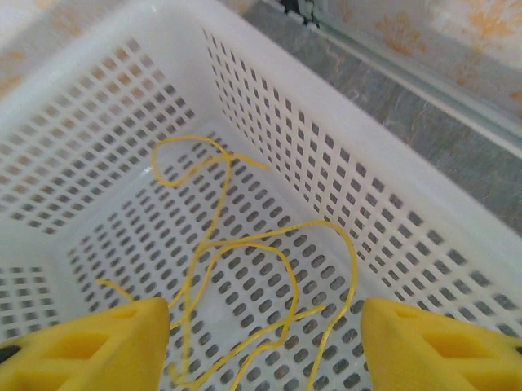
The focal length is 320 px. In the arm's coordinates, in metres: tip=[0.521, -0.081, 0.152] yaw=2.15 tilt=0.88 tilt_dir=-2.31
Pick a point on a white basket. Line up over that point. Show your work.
White basket: pixel (167, 68)
Spot straight below the gripper: (321, 317)
Gap right in the picture ~ -0.095 m
Gap up in the picture ~ 0.174 m
Picture right, in the arm's axes = (cos(yaw), sin(yaw)) = (cos(2.15), sin(2.15)) = (-0.547, 0.837)
Picture up, in the arm's axes = (-sin(yaw), cos(yaw)) = (-0.837, -0.547)
Move = gap right * picture right + gap up * picture up = -0.095 * (-0.547, 0.837) + 0.174 * (-0.837, -0.547) = (-0.094, -0.175) m
Goal = tip + move = (0.521, -0.081) + (-0.094, -0.175) = (0.427, -0.256) m
Length of the move = sqrt((-0.094)**2 + (-0.175)**2) = 0.199 m
Lined up before moving (within 0.02 m)? 0.199 >= 0.02, so no
